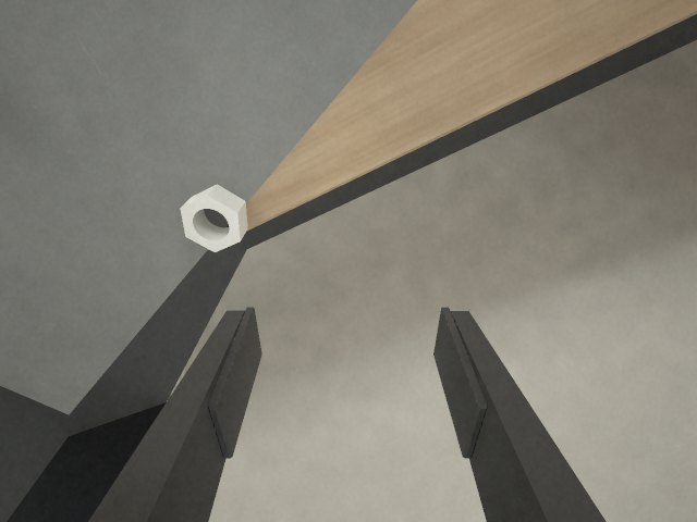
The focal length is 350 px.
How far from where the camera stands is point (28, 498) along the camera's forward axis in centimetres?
173.2

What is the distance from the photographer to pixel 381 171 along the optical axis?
1.139m

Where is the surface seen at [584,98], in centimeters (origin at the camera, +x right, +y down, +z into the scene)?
(64.9, -44.8, 96.9)

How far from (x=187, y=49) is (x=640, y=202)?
26.82 inches

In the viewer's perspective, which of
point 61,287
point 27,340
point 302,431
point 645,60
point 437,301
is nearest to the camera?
point 61,287

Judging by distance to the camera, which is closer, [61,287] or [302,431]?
[61,287]

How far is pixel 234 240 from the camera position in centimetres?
20.7

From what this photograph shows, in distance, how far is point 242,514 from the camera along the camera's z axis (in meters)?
0.469

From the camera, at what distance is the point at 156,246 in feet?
0.756

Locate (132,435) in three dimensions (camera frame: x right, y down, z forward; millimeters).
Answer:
(-1068, 863, 1737)

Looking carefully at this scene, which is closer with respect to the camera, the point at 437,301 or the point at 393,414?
the point at 393,414

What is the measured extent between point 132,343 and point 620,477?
1786mm

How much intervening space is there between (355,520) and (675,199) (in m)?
0.646

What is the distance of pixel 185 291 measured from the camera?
143.2 centimetres

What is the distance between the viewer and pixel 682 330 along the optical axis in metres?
0.392

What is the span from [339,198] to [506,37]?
104.1 cm

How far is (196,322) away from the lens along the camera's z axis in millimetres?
1521
